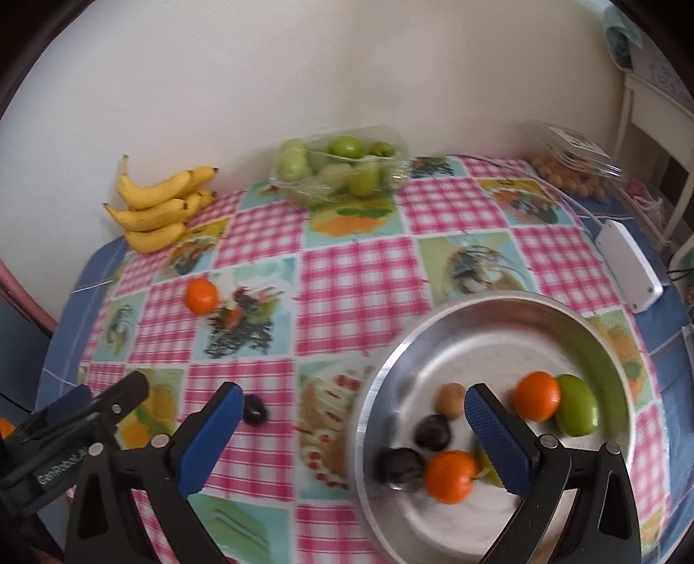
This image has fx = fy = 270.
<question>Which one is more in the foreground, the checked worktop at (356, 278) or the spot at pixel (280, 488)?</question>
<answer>The spot at pixel (280, 488)</answer>
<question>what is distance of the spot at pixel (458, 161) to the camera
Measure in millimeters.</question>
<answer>About 360 millimeters</answer>
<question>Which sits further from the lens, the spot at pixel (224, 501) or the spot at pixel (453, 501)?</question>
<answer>The spot at pixel (224, 501)</answer>
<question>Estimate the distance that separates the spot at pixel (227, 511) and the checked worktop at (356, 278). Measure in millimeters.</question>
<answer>About 249 millimeters</answer>
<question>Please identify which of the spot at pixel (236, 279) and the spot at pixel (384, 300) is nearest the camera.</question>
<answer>The spot at pixel (384, 300)</answer>
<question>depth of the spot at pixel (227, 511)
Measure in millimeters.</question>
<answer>About 154 millimeters</answer>
